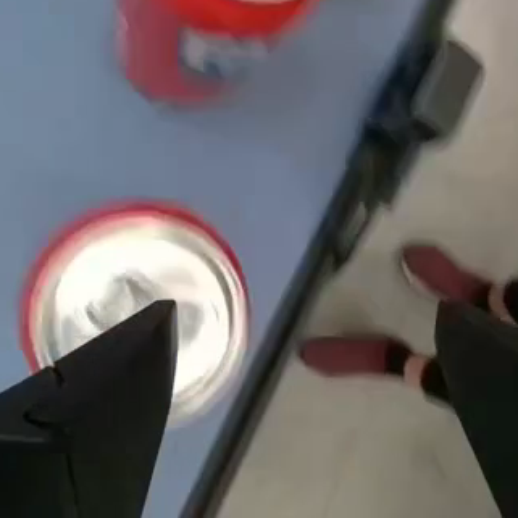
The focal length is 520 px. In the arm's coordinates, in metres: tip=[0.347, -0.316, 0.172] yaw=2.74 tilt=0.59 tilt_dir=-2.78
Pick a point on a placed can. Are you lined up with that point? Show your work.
Placed can: pixel (137, 254)
Spot straight below the gripper: (239, 307)
Gap right in the picture ≈ -0.027 m
Gap up in the picture ≈ 0.015 m
Picture right, in the arm's axes = (cos(yaw), sin(yaw)) = (cos(2.74), sin(2.74)) = (-0.920, 0.391)
Picture up, in the arm's axes = (-sin(yaw), cos(yaw)) = (-0.391, -0.920)
Move = gap right · picture right + gap up · picture up = -0.027 · (-0.920, 0.391) + 0.015 · (-0.391, -0.920) = (0.019, -0.024) m
New position = tip + move = (0.347, -0.316) + (0.019, -0.024) = (0.366, -0.340) m
Length of the move = √(0.019² + (-0.024)²) = 0.031 m
Lined up (within 0.02 m)? 0.031 ≥ 0.02, so no
